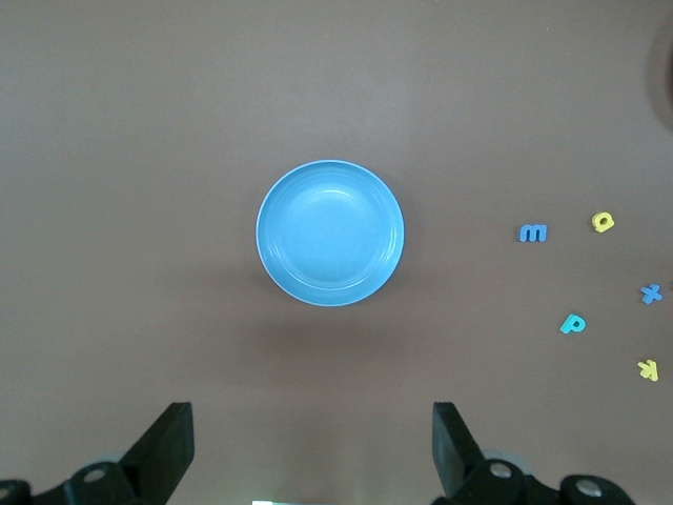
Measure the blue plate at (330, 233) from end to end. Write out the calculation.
Physical size ≈ 19.7 cm
Edges: (256, 233), (404, 233)
Size in pixels = 404 - 256 = 148 px
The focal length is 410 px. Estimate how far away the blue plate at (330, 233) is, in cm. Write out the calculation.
Distance from the camera = focal length · physical size / size in pixels = 410 · 19.7 / 148 = 54.6 cm
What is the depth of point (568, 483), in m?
0.099
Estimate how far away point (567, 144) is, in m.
0.550
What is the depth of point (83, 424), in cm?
61.3
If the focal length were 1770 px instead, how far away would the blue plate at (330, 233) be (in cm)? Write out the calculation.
Distance from the camera = focal length · physical size / size in pixels = 1770 · 19.7 / 148 = 235.6 cm
